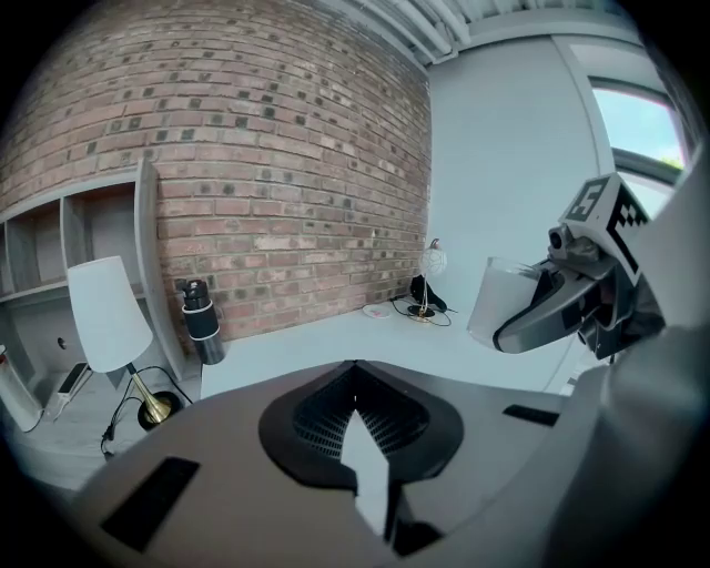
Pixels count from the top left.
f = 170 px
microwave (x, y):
not in this picture
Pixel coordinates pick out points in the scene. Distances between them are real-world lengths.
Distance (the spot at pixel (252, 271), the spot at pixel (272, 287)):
94 mm
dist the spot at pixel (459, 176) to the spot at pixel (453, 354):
1027 mm
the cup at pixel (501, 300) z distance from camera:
113 mm
